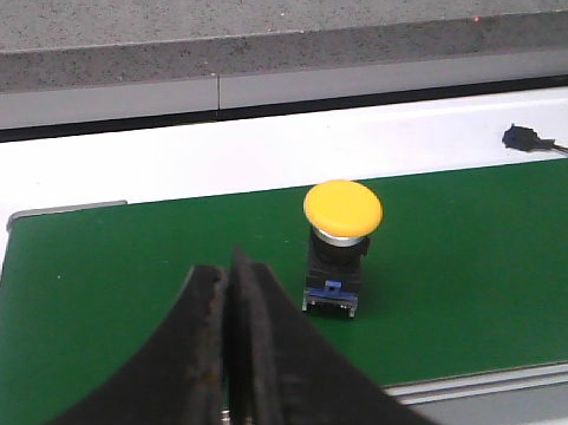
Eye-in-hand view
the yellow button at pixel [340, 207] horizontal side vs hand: Right.
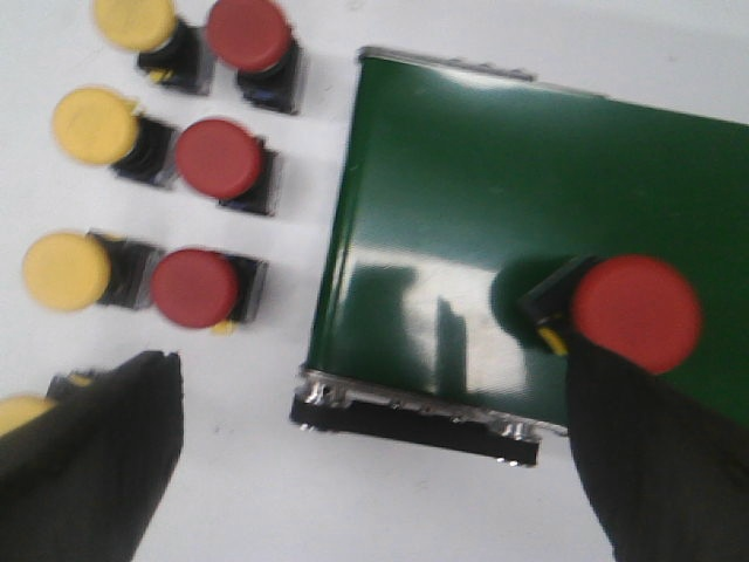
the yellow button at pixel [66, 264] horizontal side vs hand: Left.
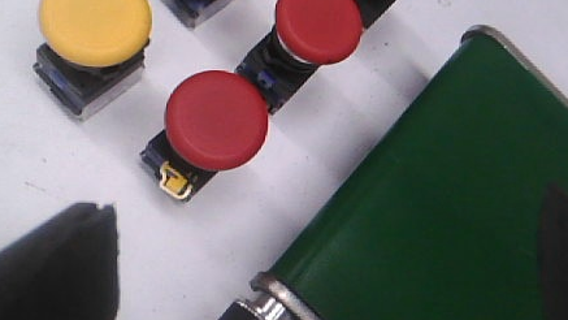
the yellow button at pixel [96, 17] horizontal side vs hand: Left.
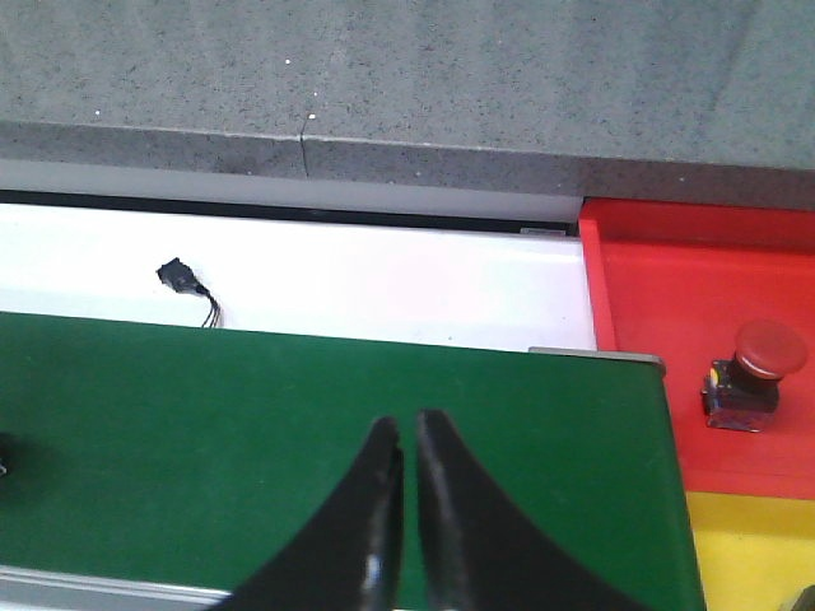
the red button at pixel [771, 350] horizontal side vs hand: Right.
